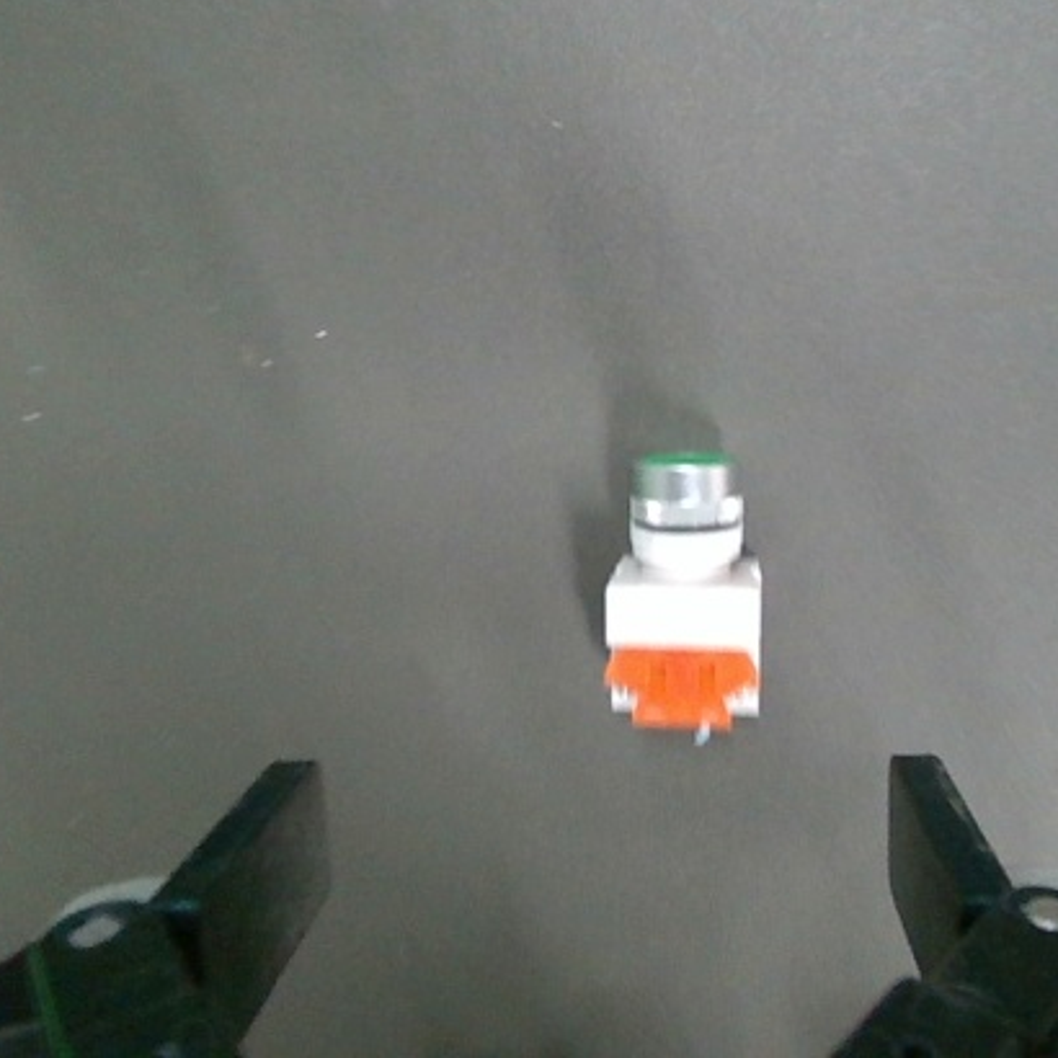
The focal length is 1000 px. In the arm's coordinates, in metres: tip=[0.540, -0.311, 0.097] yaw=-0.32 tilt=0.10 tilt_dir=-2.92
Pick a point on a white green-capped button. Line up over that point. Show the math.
White green-capped button: pixel (685, 584)
Spot straight below the gripper: (656, 667)
Gap right in the image ≈ 0.007 m
Gap up in the image ≈ 0.020 m
Image right, in the arm's axes = (cos(yaw), sin(yaw)) = (cos(-0.32), sin(-0.32)) = (0.949, -0.315)
Image up, in the arm's axes = (-sin(yaw), cos(yaw)) = (0.315, 0.949)
Move = gap right · image right + gap up · image up = 0.007 · (0.949, -0.315) + 0.020 · (0.315, 0.949) = (0.013, 0.017) m
New position = tip + move = (0.540, -0.311) + (0.013, 0.017) = (0.553, -0.294) m
Distance to move = √(0.013² + 0.017²) = 0.021 m
Lined up already (within 0.02 m)? 0.021 ≥ 0.02, so no
